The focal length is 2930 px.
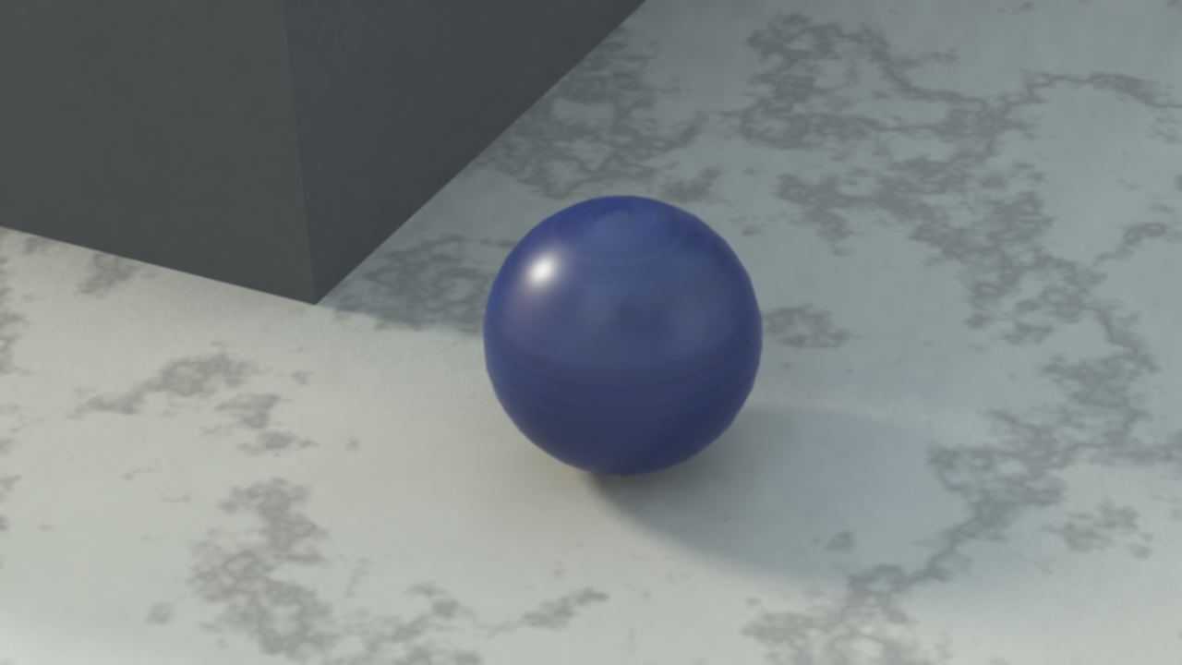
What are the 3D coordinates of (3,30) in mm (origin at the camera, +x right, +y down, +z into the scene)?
(-101, -52, 502)

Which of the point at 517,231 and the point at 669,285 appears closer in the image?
the point at 669,285

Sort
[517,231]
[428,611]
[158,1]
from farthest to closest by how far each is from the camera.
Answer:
1. [517,231]
2. [158,1]
3. [428,611]

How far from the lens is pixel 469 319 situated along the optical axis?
19.46 inches

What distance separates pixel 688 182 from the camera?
0.53 m

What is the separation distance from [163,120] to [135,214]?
2.2cm

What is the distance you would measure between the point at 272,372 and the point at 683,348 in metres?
0.09

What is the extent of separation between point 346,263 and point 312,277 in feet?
0.04

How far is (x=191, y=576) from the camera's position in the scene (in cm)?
43.6

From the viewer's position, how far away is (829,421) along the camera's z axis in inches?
18.28

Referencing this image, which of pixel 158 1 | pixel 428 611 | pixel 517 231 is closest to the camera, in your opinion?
pixel 428 611

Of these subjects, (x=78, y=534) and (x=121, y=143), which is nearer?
(x=78, y=534)

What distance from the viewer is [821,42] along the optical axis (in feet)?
1.89

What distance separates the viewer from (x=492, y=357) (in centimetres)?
44.0

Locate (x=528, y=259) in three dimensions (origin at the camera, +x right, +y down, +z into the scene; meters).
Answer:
(-0.009, -0.011, 0.437)

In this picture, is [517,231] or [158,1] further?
[517,231]

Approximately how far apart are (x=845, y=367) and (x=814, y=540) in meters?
0.05

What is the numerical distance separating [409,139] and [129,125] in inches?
1.97

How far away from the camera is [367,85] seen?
1.638 feet

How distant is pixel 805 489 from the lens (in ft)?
1.47

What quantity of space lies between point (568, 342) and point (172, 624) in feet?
0.23

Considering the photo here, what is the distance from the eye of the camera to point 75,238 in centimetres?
51.9

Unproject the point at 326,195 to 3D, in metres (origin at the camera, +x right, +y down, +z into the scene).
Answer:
(-0.045, -0.023, 0.495)
